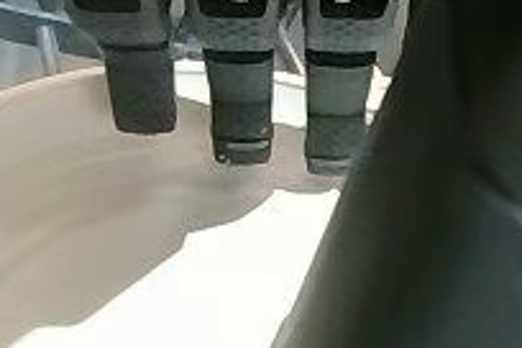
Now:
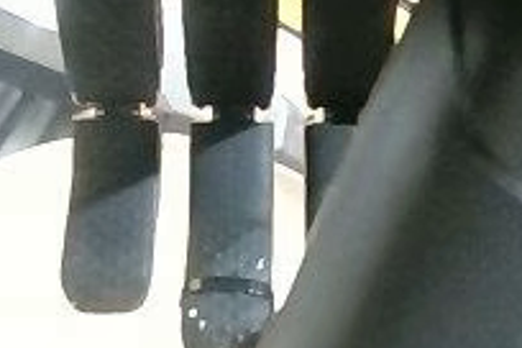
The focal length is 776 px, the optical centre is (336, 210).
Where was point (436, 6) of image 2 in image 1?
on the gripper
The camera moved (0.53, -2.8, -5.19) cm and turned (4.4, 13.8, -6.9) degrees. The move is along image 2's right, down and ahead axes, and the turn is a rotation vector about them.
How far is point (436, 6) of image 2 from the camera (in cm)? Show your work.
Match in image 1: it moves with the camera, so can't triangulate
Depth by eye: about 5.8 cm
